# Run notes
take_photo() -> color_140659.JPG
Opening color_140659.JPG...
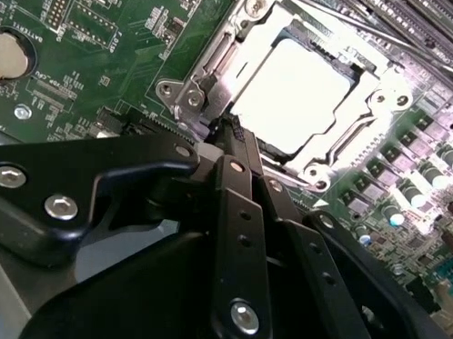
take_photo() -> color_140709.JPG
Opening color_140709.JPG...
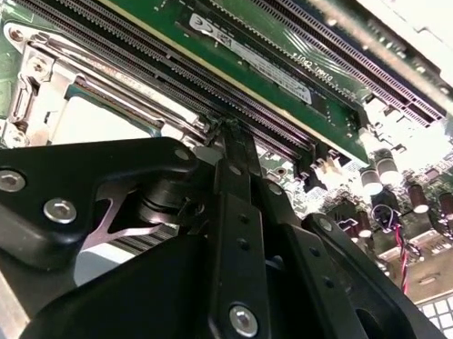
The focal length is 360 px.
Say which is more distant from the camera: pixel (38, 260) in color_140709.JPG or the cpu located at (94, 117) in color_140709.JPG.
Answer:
the cpu located at (94, 117) in color_140709.JPG
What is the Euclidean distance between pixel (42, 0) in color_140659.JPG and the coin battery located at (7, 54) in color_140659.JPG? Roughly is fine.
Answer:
3 cm
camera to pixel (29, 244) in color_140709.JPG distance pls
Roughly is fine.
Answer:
7 cm
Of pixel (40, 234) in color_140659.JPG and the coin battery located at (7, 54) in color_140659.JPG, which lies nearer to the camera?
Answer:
pixel (40, 234) in color_140659.JPG
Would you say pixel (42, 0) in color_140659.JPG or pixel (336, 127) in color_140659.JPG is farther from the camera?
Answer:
pixel (336, 127) in color_140659.JPG
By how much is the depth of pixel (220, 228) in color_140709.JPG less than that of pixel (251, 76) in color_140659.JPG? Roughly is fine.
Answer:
7 cm
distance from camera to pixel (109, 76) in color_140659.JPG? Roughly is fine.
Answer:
16 cm
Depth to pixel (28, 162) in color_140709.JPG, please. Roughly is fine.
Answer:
8 cm
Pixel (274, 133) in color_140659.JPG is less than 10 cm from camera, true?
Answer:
no
